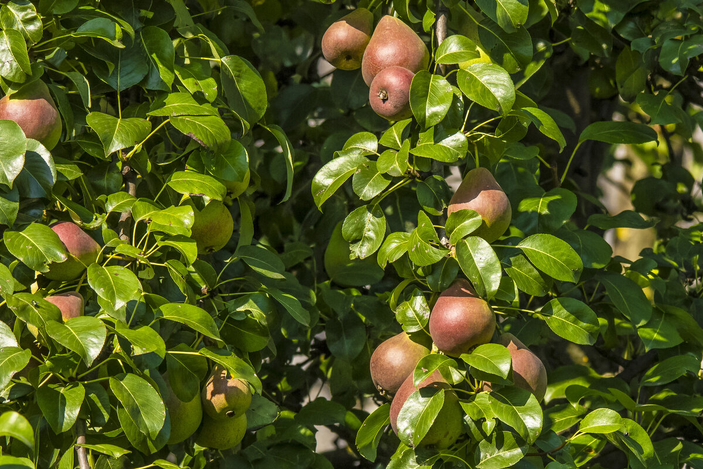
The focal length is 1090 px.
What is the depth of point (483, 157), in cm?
103.4
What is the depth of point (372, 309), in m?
1.220
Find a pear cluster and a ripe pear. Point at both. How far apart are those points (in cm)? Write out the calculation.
Pear cluster: at (378, 57), depth ≈ 101.4 cm
Ripe pear: at (460, 319), depth ≈ 93.0 cm
Offset in the image plane ≈ 24.6 cm
Depth offset = 101.4 − 93.0 = 8.4 cm
Straight-line distance = √(offset in the image plane² + depth offset²) = √(24.6² + 8.4²) = 26.0 cm
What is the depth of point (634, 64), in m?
1.320
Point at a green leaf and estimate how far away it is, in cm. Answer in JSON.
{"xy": [618, 133], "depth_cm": 117.8}
